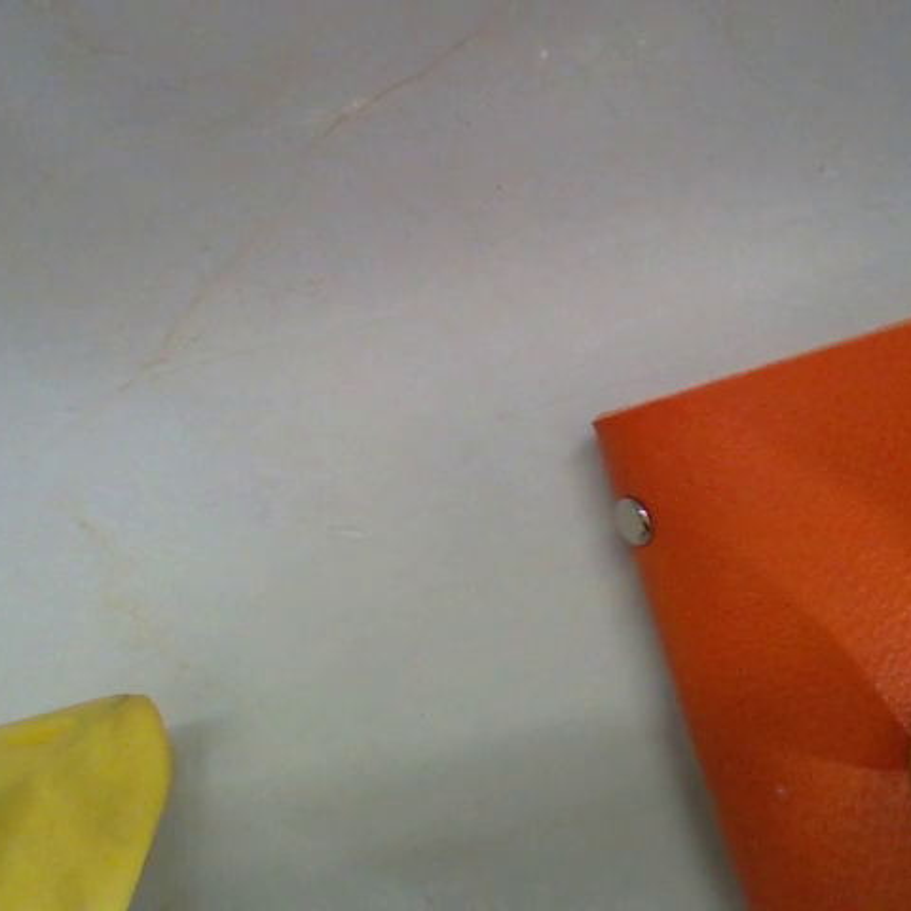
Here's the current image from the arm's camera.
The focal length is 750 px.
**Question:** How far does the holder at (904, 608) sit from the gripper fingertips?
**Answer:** ~4.9 cm

